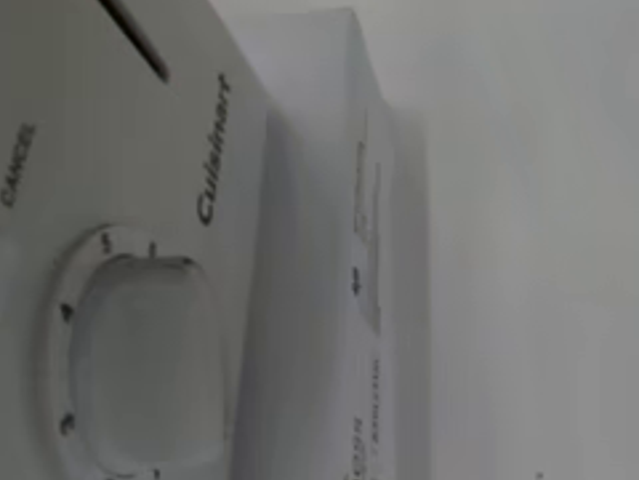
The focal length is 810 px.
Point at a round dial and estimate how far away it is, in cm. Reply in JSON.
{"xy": [129, 364], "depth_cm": 13.9}
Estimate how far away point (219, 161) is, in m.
0.21
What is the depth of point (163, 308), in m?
0.14
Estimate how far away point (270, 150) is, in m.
0.25
